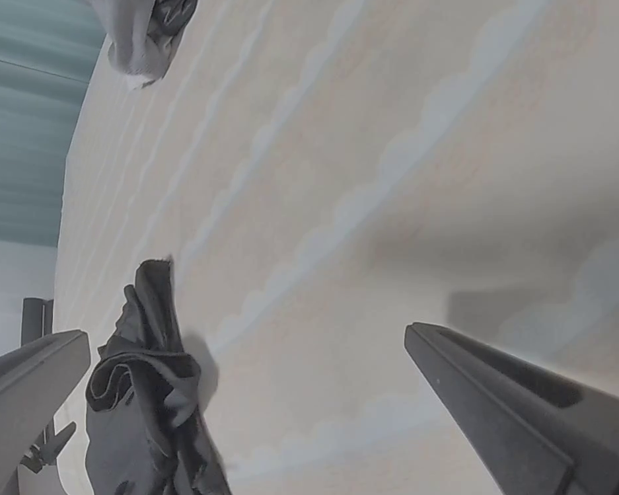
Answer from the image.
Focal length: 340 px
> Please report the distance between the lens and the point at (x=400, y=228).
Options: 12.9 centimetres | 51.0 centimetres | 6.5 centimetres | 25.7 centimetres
12.9 centimetres
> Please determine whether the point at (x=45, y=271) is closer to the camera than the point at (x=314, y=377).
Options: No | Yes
No
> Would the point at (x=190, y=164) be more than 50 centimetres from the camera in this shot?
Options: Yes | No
No
